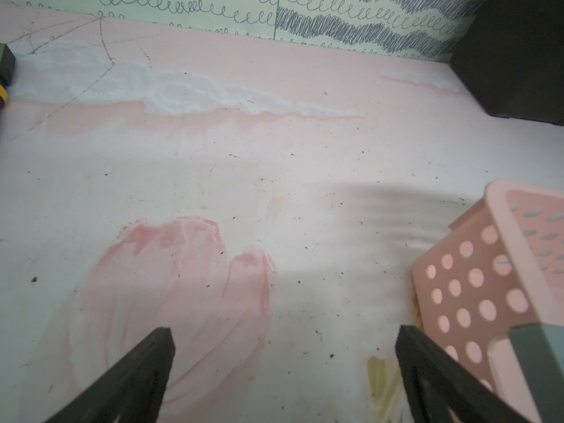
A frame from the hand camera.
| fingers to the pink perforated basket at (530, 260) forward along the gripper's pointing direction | 0.9 cm |
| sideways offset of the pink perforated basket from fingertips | 9.3 cm right |
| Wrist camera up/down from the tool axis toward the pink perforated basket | up |
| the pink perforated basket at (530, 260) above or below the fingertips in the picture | above |
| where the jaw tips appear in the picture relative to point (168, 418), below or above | above |
